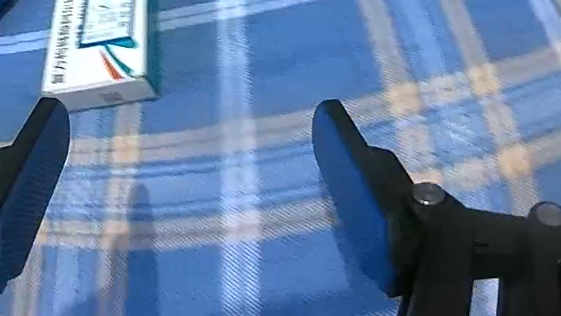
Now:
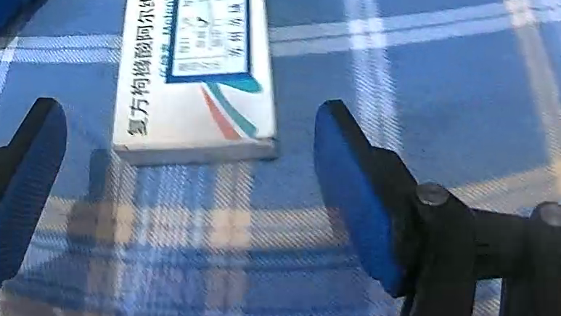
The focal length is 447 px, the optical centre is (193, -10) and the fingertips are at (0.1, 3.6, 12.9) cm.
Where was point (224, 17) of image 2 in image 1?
[118, 2]
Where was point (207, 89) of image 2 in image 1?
[103, 50]
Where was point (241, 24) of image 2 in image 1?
[128, 5]
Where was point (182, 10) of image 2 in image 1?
[91, 1]
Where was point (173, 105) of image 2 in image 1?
[81, 62]
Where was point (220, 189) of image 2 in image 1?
[119, 122]
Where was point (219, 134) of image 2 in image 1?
[109, 77]
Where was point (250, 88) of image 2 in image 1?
[130, 46]
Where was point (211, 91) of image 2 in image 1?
[105, 50]
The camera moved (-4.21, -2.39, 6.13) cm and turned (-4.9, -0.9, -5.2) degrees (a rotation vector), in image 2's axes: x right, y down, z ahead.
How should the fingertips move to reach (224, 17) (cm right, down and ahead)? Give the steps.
In image 1: (118, 2)
Lens distortion: small
Without the rotation = (118, 2) rotated by (4.9, 0.9, 5.2) degrees = (126, -43)
Shift in x = 126 - 224 = -98 px
Pixels from centre = 126 - 193 = -67 px
Depth = (focal length * move right - pixels from centre * move ahead) / shift = (447 * (-4.21) - (-67) * 6.13) / (-98) = (-1881.87 - (-410.71)) / (-98) = -1471.16 / (-98) = 15.0 cm
Right of the camera = (x - centre x) * depth / focal length = (224 - 193) * 15.0 / 447 = 1.0 cm
Down from the camera = (y - centre y) * depth / focal length = (17 - (-10)) * 15.0 / 447 = 0.9 cm
Offset = (right, down, depth) - fingertips = (1.0, 0.9, 15.0) - (0.1, 3.6, 12.9) = (0.9, -2.7, 2.1) cm
Between the fingers? no
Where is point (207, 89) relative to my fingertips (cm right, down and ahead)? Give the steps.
In image 1: (103, 50)
Lens distortion: small
Without the rotation = (103, 50) rotated by (4.9, 0.9, 5.2) degrees = (108, 3)
Shift in x = 108 - 207 = -99 px
Pixels from centre = 108 - 193 = -85 px
Depth = (focal length * move right - pixels from centre * move ahead) / shift = (447 * (-4.21) - (-85) * 6.13) / (-99) = (-1881.87 - (-521.05)) / (-99) = -1360.82 / (-99) = 13.7 cm
Right of the camera = (x - centre x) * depth / focal length = (207 - 193) * 13.7 / 447 = 0.4 cm
Down from the camera = (y - centre y) * depth / focal length = (89 - (-10)) * 13.7 / 447 = 3.0 cm
Offset = (right, down, depth) - fingertips = (0.4, 3.0, 13.7) - (0.1, 3.6, 12.9) = (0.3, -0.6, 0.8) cm
Between the fingers? maybe
